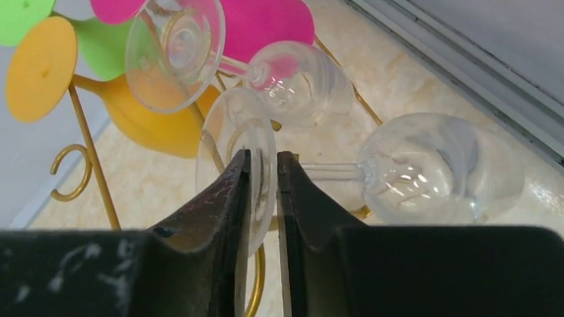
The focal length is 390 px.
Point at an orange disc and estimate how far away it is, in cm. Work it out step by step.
Position in the image: (42, 65)
Endpoints: (24, 121), (58, 17)
Span in pixels = √((58 - 24)² + (121 - 17)²) = 109 px
Real span ≈ 7.4 cm
Depth = focal length · real span / span in pixels = 390 · 7.4 / 109 = 26.5 cm
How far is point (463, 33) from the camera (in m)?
0.473
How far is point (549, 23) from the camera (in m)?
0.310
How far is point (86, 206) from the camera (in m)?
0.710
